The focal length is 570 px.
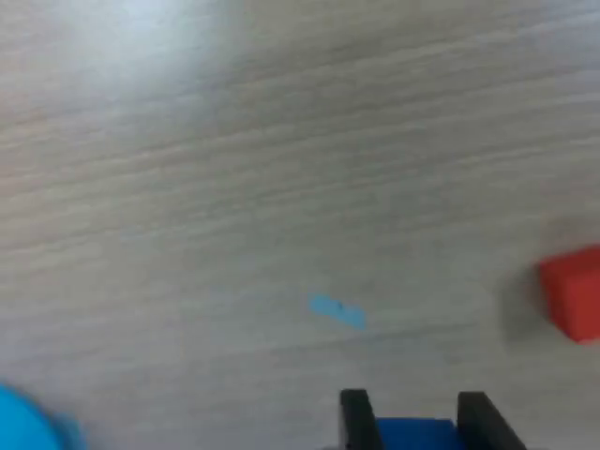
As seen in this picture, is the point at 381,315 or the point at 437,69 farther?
the point at 381,315

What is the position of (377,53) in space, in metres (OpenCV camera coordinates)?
(0.027, -0.060, 0.201)

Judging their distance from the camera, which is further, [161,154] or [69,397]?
[69,397]

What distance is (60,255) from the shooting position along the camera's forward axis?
0.225 m

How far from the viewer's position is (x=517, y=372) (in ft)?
0.759

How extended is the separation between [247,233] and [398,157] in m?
0.064

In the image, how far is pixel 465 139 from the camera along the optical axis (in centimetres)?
20.8

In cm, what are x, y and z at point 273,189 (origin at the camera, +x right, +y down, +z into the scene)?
(-1.0, -1.4, 21.5)

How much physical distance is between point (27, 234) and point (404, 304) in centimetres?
14.9

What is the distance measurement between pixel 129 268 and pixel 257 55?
95 millimetres

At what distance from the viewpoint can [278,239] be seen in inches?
8.67

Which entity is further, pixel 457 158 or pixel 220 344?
pixel 220 344

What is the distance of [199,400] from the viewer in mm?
239

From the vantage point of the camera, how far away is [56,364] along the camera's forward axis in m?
0.237

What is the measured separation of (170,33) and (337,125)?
67 mm

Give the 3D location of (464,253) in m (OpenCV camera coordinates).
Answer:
(0.063, 0.010, 0.219)

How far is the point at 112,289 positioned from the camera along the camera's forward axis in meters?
0.228

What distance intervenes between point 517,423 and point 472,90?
0.136 meters

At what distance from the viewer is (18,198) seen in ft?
0.721

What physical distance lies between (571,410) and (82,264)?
0.670 feet

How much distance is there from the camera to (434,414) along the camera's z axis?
23.7 cm
